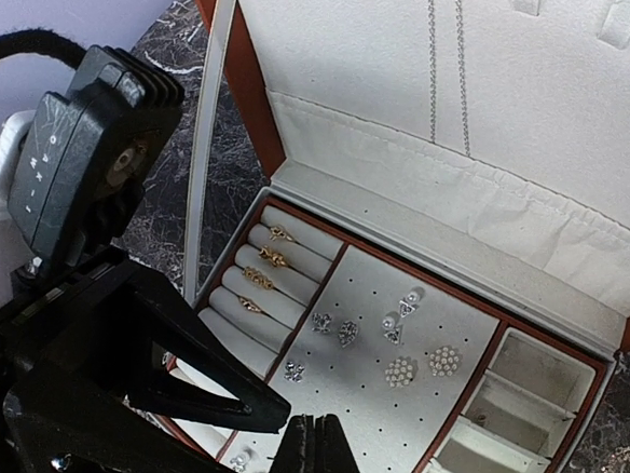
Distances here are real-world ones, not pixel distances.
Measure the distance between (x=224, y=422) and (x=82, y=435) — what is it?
75mm

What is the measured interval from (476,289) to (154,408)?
0.514ft

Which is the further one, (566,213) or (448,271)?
(448,271)

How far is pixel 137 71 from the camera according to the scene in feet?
0.230

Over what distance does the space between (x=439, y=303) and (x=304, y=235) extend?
8.3 cm

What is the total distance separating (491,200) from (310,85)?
99 millimetres

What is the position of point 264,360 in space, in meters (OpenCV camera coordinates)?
(-0.027, 0.066, 0.188)

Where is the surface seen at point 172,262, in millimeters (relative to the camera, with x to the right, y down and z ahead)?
(-125, 23, 308)

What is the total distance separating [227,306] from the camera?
20.7 centimetres

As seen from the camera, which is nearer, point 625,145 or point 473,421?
point 625,145

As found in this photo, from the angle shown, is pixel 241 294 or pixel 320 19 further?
pixel 241 294

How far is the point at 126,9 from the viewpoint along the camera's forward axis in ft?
1.565

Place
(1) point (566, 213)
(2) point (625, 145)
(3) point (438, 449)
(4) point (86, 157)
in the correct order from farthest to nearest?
(3) point (438, 449) > (1) point (566, 213) > (2) point (625, 145) > (4) point (86, 157)

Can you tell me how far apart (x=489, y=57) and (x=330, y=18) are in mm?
62

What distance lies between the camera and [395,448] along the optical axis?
154 mm

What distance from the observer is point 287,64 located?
0.163 m

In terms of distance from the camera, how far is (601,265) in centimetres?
13.0

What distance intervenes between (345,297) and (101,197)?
0.431 ft

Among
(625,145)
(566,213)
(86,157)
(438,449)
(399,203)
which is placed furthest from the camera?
(399,203)

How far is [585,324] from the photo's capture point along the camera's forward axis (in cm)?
14.3

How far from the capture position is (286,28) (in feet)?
0.474

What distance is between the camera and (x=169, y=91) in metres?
0.080

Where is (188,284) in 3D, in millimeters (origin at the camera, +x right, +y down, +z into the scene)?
(-73, 28, 204)
